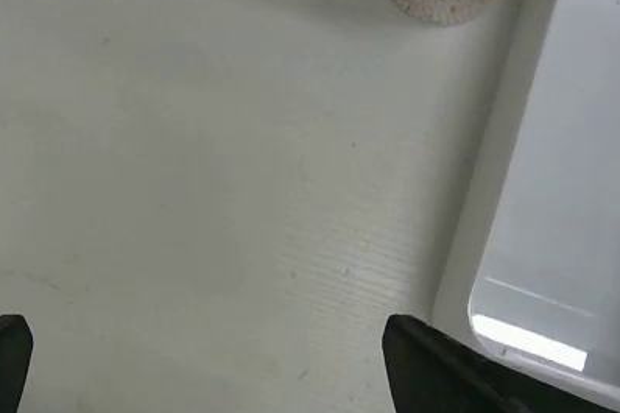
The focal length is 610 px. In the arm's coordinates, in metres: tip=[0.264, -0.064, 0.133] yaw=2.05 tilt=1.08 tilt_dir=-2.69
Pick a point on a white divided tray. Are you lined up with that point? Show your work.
White divided tray: pixel (617, 81)
Where the gripper would land if it went straight down: (200, 355)
Error right in the image ≈ 0.203 m
Error up in the image ≈ 0.130 m
Image right, in the arm's axes = (cos(yaw), sin(yaw)) = (cos(2.05), sin(2.05)) = (-0.461, 0.887)
Image up, in the arm's axes = (-sin(yaw), cos(yaw)) = (-0.887, -0.461)
Move = error right × image right + error up × image up = 0.203 × (-0.461, 0.887) + 0.130 × (-0.887, -0.461) = (-0.209, 0.120) m
New position = tip + move = (0.264, -0.064) + (-0.209, 0.120) = (0.055, 0.056) m
Distance to move = √((-0.209)² + 0.120²) = 0.241 m
Lined up (within 0.02 m)? 0.241 ≥ 0.02, so no
